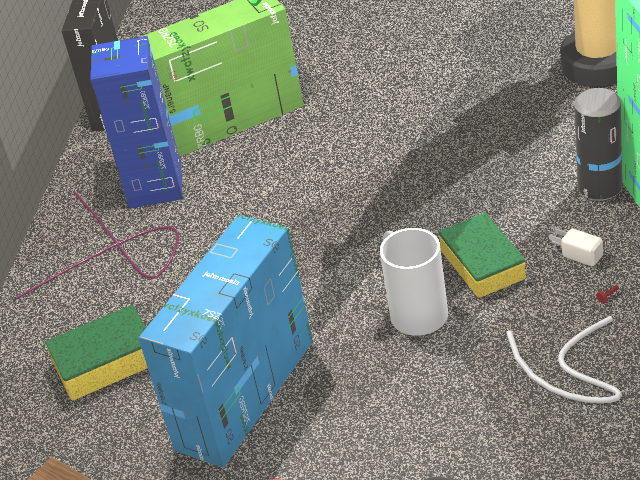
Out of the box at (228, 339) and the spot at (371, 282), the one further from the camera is the spot at (371, 282).
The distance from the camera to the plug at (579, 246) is 1.7 m.
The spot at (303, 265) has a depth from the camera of 1.8 m.
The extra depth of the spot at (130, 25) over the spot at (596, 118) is 0.5 m.
